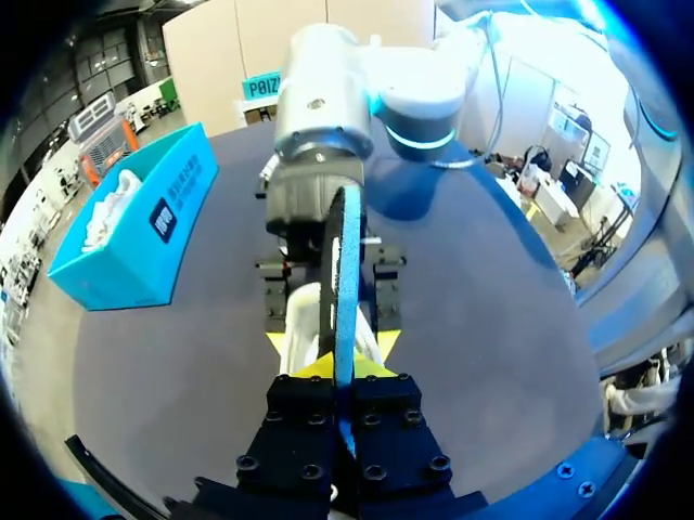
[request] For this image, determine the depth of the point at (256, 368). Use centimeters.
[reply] I'd estimate 22.0 cm.
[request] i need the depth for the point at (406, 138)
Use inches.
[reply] 9.7 in or so.
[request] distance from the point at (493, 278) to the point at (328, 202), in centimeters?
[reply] About 26.6 cm.
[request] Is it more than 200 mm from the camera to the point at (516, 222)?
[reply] yes
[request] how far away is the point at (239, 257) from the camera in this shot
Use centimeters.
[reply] It's roughly 30.9 cm from the lens.
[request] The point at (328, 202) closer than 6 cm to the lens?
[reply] no
